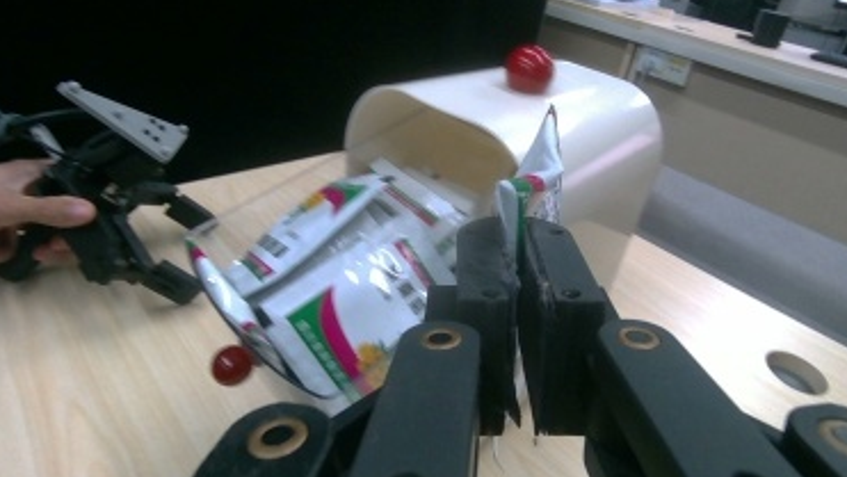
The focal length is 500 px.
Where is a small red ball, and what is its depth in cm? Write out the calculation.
Pixel: (528, 65)
Opposite edges: (507, 68), (553, 68)
Size in pixels = 553 − 507 = 46 px
Real size ≈ 2.3 cm
Depth = focal length × real size ÷ size in pixels = 500 × 2.3 ÷ 46 = 25.0 cm
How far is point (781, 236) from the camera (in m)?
2.064
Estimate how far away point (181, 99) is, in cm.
79.9
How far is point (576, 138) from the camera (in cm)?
24.1
